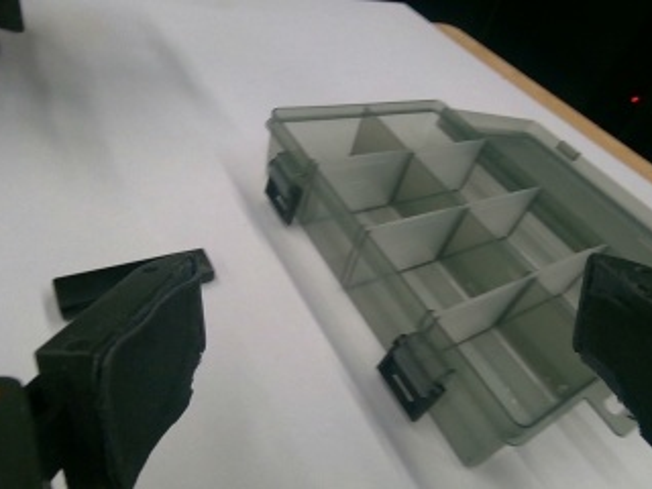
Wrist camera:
The depth of the box located at column 461, row 253 is 9.1 inches.
The depth of point column 3, row 284 is 7.3 inches.
The depth of the stick located at column 90, row 286 is 7.2 inches.
The depth of point column 241, row 214 is 9.6 inches.
The depth of point column 269, row 180 is 9.6 inches.
The depth of point column 206, row 111 is 12.1 inches.
